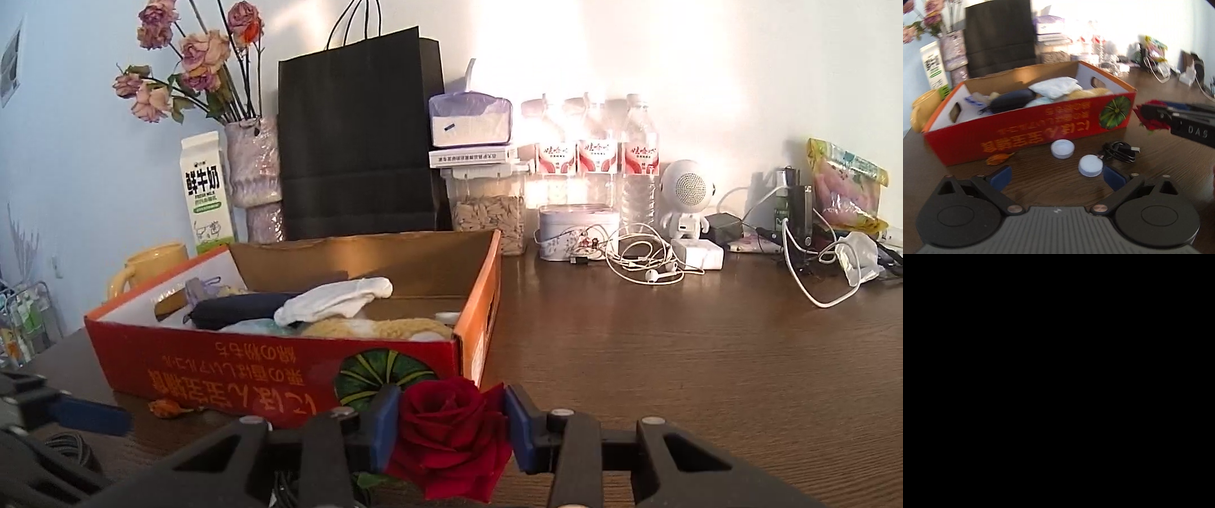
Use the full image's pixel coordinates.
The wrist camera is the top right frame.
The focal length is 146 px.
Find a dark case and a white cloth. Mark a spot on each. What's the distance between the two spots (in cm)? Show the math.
Dark case: at (1012, 101), depth ≈ 20.6 cm
White cloth: at (1057, 88), depth ≈ 22.4 cm
Difference in the image plane ≈ 7.0 cm
Depth difference = 22.4 - 20.6 = 1.8 cm
Total distance = sqrt(difference in the image plane^2 + depth difference^2) = sqrt(7.0^2 + 1.8^2) = 7.2 cm
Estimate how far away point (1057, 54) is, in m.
0.487
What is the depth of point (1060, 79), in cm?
26.1
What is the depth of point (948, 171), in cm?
17.4
